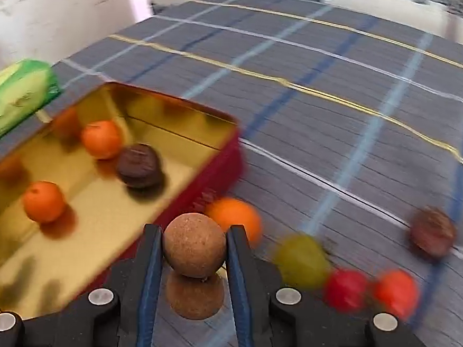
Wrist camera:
> After a left-right flip of the image, is the small brown fruit at pixel (x=194, y=240) to the left or right of the green tissue pack?
[A] right
[B] left
B
> When resizing the outline of the green tissue pack to match the small brown fruit at pixel (x=194, y=240), would a scale factor below 1 be an error?
[A] yes
[B] no
B
> Which side of the small brown fruit at pixel (x=194, y=240), left or right from the camera's view, can a gripper come in from sideways with no risk of bumping the green tissue pack?
[A] left
[B] right
B
> Is the small brown fruit at pixel (x=194, y=240) less likely than the green tissue pack to fit entirely within the robot hand?
[A] no
[B] yes
A
> Suppose a hand passes sideways just in front of the lens, blocking the orange at pixel (x=226, y=211) later than the green fruit at pixel (x=299, y=256). From which side, left or right, did it enter?
[A] left
[B] right
B
> If a torch held at the camera lights two identical objects, which ends up lit more weakly, the green fruit at pixel (x=299, y=256) or the green tissue pack?
[A] the green tissue pack
[B] the green fruit
A
